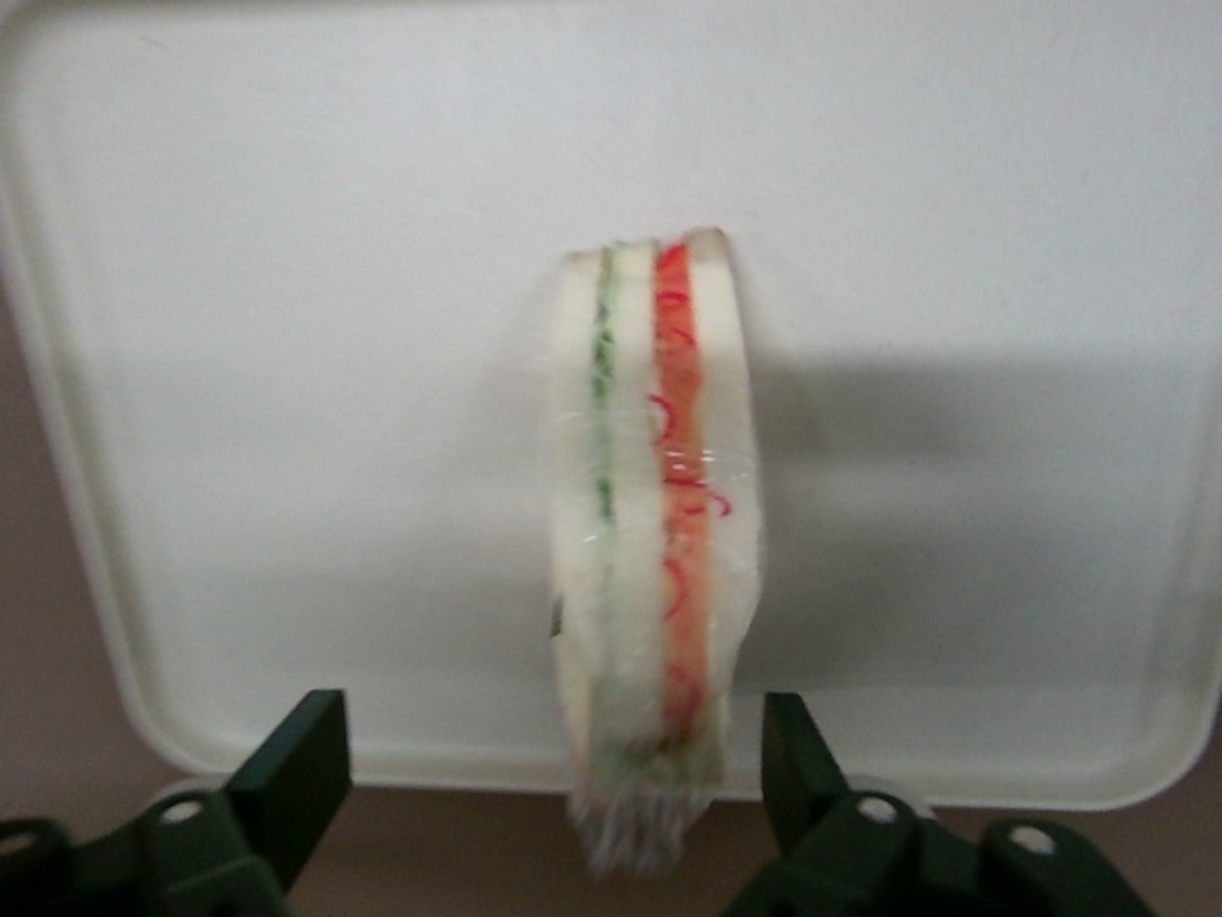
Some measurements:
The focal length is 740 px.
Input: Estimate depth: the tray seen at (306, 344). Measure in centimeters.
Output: Its depth is about 23.6 cm.
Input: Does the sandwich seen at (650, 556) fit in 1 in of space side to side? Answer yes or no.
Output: no
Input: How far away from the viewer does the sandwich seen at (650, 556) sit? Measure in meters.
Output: Looks like 0.165 m.
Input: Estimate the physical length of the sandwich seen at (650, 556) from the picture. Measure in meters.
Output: Around 0.166 m long.
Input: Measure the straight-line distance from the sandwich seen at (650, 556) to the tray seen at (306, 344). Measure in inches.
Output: roughly 5.5 in
